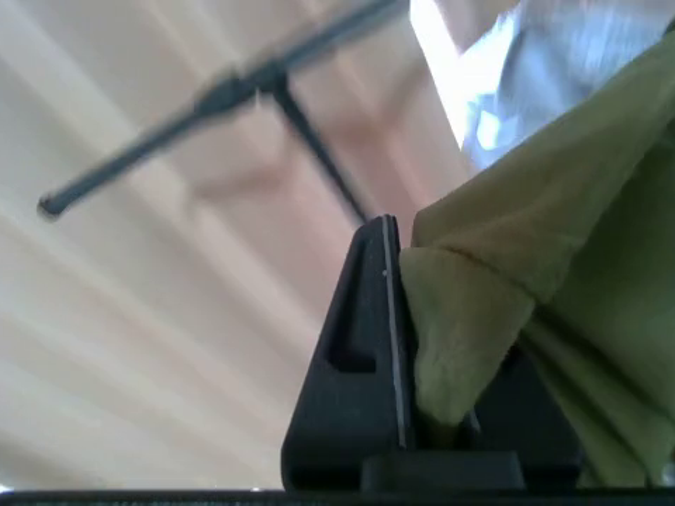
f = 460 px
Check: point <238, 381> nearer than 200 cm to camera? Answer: Yes
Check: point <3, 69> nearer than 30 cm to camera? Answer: No
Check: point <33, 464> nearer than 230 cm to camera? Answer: Yes
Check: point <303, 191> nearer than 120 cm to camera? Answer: Yes
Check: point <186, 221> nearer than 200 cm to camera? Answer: Yes
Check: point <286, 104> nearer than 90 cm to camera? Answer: Yes
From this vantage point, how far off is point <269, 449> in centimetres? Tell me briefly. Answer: The camera is 124.8 cm from point <269, 449>.
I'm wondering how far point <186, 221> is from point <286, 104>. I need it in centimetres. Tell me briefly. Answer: It's about 37.6 cm.
